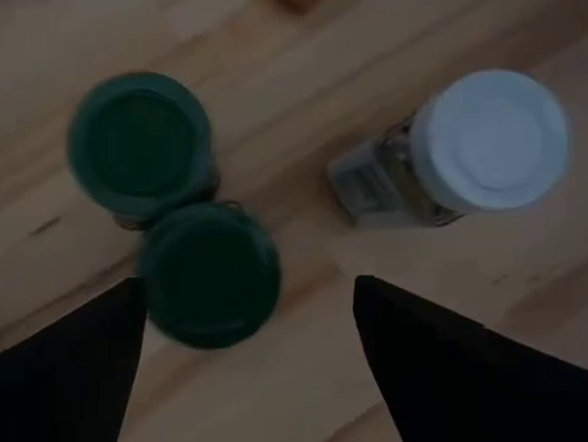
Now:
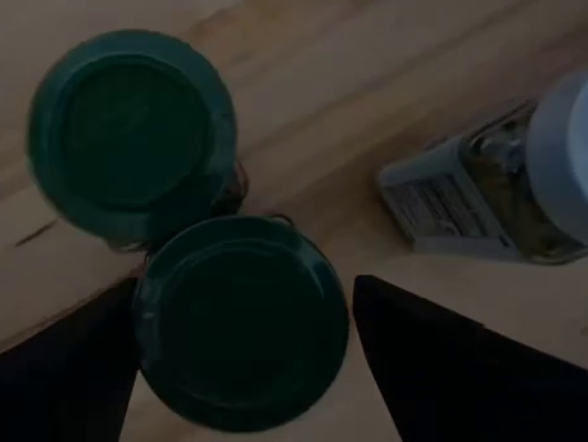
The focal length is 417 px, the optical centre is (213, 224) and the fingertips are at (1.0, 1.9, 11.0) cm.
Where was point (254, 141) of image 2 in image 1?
[231, 141]
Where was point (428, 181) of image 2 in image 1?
[358, 171]
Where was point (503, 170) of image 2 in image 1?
[402, 161]
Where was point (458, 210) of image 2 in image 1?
[379, 191]
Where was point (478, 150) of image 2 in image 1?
[384, 148]
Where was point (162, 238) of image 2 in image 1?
[158, 217]
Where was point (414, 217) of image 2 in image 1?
[352, 200]
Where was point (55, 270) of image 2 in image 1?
[66, 254]
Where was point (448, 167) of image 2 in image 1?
[368, 160]
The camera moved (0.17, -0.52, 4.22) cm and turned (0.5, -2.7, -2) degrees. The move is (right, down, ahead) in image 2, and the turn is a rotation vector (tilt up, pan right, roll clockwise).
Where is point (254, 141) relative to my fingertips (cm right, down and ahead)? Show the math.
In image 1: (231, 141)
Lens distortion: small
Without the rotation = (231, 141) rotated by (-0.5, 2.7, 2) degrees = (254, 146)
Disparity in y = 146 - 141 = 5 px, too small to triangulate
Depth by eye ≈ 19.6 cm
Right of the camera = (x - centre x) · depth / focal length = (254 - 213) · 19.6 / 417 = 1.9 cm
Down from the camera = (y - centre y) · depth / focal length = (141 - 224) · 19.6 / 417 = -3.9 cm
Offset = (right, down, depth) - fingertips = (1.9, -3.9, 19.6) - (1.0, 1.9, 11.0) = (0.9, -5.8, 8.6) cm
Would the fingertips close on that exact spot? no
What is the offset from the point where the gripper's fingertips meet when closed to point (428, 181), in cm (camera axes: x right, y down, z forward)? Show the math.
In image 1: (358, 171)
Lens distortion: small
Without the rotation = (358, 171) rotated by (-0.5, 2.7, 2) degrees = (382, 179)
Disparity in x = 382 - 428 = -46 px
Pixels from centre = 382 - 213 = 169 px
Depth = (focal length · move right - pixels from centre · move ahead) / disparity = (417 · 0.17 - 169 · 4.22) / (-46) = (70.89 - 713.18) / (-46) = -642.29 / (-46) = 14.0 cm
Right of the camera = (x - centre x) · depth / focal length = (428 - 213) · 14.0 / 417 = 7.2 cm
Down from the camera = (y - centre y) · depth / focal length = (181 - 224) · 14.0 / 417 = -1.4 cm
Offset = (right, down, depth) - fingertips = (7.2, -1.4, 14.0) - (1.0, 1.9, 11.0) = (6.2, -3.3, 3.0) cm
Would the fingertips close on that exact spot? no
